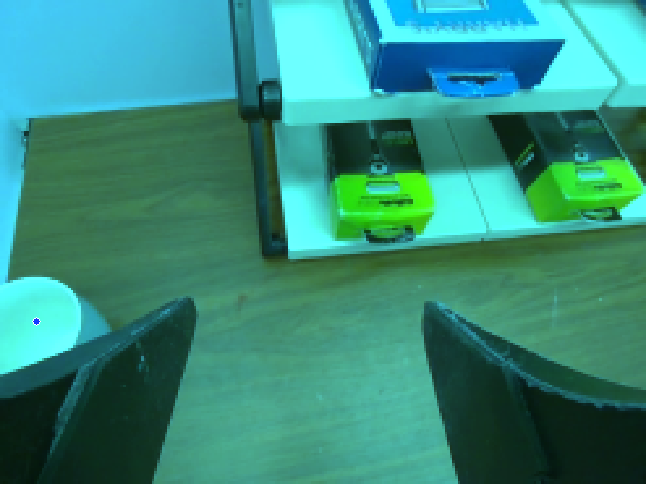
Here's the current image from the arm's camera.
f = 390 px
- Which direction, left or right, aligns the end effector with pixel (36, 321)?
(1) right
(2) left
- (2)
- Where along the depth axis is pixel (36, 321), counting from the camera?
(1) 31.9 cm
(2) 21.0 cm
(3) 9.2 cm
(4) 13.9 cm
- (1)
